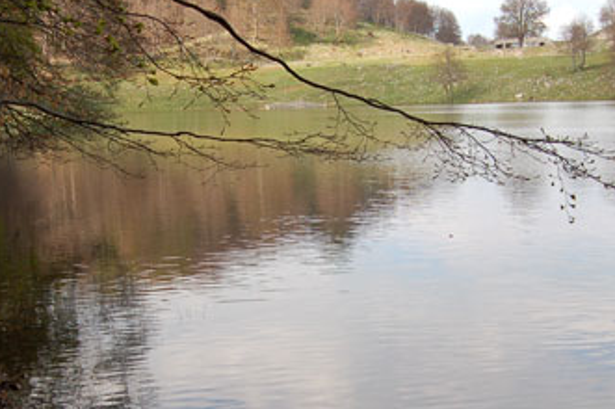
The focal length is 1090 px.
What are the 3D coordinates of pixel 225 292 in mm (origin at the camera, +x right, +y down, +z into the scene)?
(-1468, 1598, 19600)

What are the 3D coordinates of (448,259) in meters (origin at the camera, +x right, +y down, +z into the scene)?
(2.91, 1.13, 22.26)

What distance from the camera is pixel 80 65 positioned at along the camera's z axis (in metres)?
15.4

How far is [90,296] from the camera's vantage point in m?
19.5

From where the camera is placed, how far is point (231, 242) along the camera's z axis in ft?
83.3

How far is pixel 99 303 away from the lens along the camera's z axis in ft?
61.9

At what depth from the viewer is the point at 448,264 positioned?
21.7 meters

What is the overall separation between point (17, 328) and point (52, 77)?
3.90 meters

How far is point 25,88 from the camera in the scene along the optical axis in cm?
1507

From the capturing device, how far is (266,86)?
10216 mm

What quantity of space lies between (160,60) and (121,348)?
655 cm

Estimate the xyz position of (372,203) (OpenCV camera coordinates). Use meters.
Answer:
(1.90, -0.01, 31.70)

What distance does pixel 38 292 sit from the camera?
1973cm

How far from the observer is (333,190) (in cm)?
3518
